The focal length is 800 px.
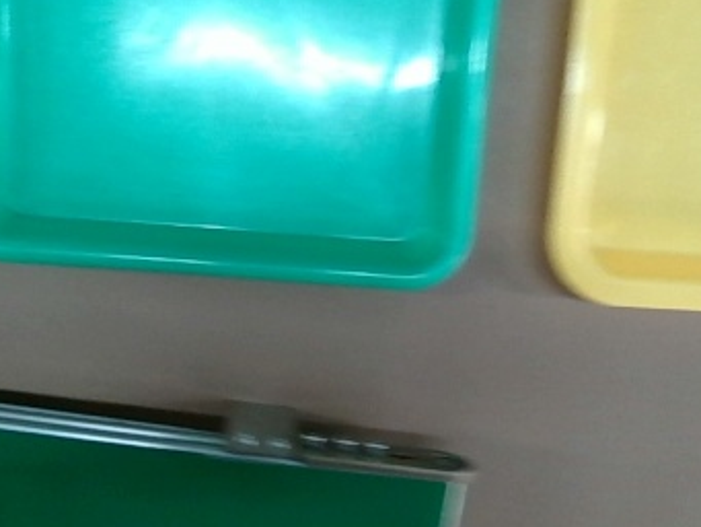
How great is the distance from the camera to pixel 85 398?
0.411m

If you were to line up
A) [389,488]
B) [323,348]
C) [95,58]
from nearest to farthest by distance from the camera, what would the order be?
[389,488]
[95,58]
[323,348]

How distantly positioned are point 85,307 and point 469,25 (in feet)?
0.770

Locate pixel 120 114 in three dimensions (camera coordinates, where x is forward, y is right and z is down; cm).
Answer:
(39.1, -11.4, -7.3)

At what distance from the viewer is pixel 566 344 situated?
0.424 meters

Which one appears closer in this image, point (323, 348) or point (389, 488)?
point (389, 488)

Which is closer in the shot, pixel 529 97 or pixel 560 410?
pixel 529 97

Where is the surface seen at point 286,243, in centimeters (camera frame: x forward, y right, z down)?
(39.9, -3.2, -0.9)

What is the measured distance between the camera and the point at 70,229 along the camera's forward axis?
15.30 inches

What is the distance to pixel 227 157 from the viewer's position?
39.8 cm

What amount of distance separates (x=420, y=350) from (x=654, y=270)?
0.123 metres

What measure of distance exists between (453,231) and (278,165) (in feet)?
0.303

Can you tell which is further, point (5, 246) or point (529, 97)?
point (529, 97)

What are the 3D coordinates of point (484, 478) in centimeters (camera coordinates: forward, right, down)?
(43.3, 7.3, 11.8)

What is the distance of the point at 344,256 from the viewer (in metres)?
0.396

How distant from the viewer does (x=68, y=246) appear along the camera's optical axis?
0.381 m

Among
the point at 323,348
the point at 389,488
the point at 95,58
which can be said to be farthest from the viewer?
the point at 323,348

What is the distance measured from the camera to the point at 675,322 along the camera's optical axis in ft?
1.395

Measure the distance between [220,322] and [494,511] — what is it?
18.3cm

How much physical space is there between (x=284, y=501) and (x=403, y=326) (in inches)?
4.44

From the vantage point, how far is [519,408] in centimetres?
42.7

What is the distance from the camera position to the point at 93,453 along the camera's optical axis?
0.345 meters

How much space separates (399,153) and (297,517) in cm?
18.3
